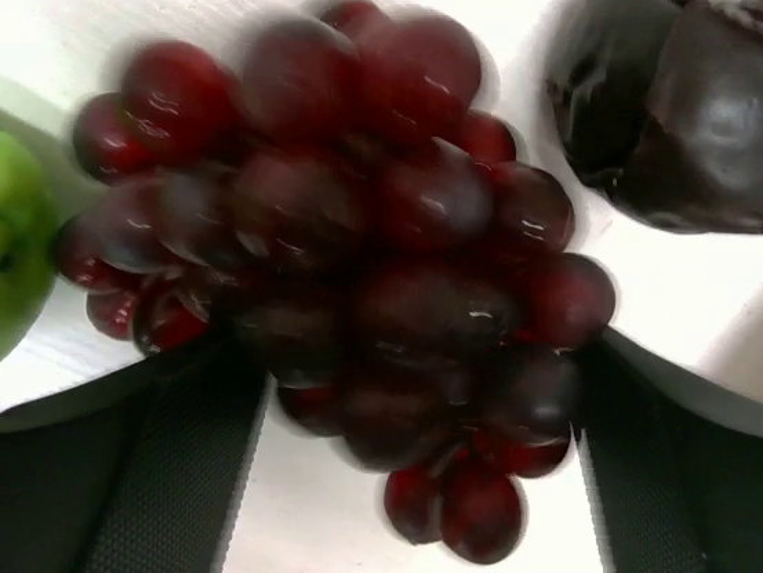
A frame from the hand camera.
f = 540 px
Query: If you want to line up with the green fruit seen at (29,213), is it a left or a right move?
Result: Left.
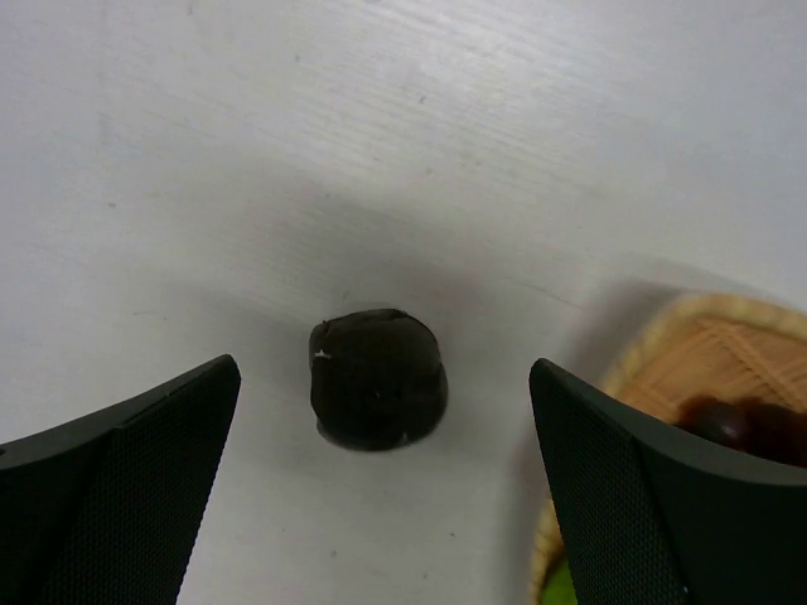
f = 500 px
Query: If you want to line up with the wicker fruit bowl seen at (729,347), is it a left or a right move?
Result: Right.
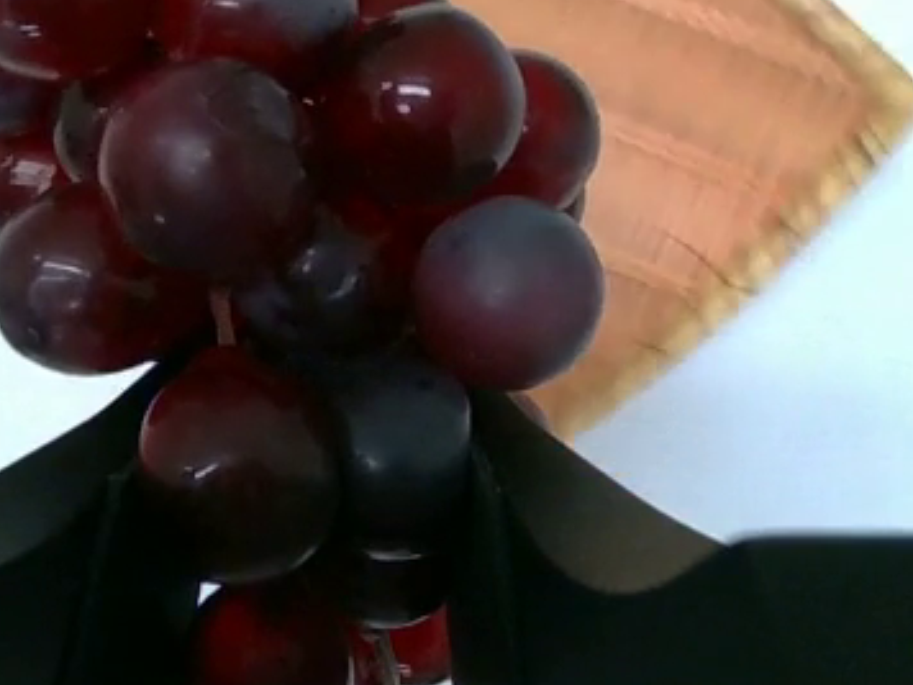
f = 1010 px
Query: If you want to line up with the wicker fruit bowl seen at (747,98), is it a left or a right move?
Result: Right.
